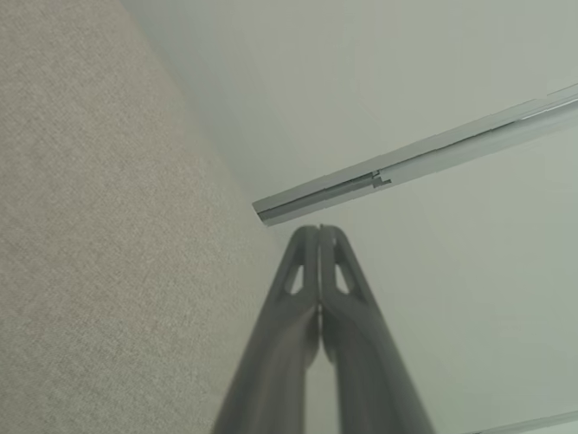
Operator: Calculate the distance from point column 185, row 121 to point column 363, row 160.
[A] 17.0 inches
[B] 33.7 inches
Robot: [A] 17.0 inches
Operator: What's the 3D distance point column 236, row 133 to point column 484, row 251?
[A] 61.5 inches
[B] 21.4 inches
[C] 36.3 inches
Robot: [B] 21.4 inches
Operator: How far back from the lens is point column 369, row 88?
[A] 25.8 inches
[B] 105.2 inches
[C] 12.8 inches
[D] 52.1 inches
Robot: [A] 25.8 inches
Operator: Quick one: depth of point column 185, row 121?
[A] 6.8 inches
[B] 14.3 inches
Robot: [B] 14.3 inches
Operator: depth of point column 223, row 226
[A] 4.7 inches
[B] 8.1 inches
[C] 24.0 inches
[D] 13.9 inches
Robot: [D] 13.9 inches
Operator: Point column 163, row 275 or point column 236, row 133: which one is farther away from the camera?
[A] point column 163, row 275
[B] point column 236, row 133
Robot: [B] point column 236, row 133
Operator: How far is point column 484, row 251 from where the picture was taken?
[A] 9.6 inches
[B] 33.0 inches
[C] 17.8 inches
[D] 61.3 inches
Robot: [B] 33.0 inches
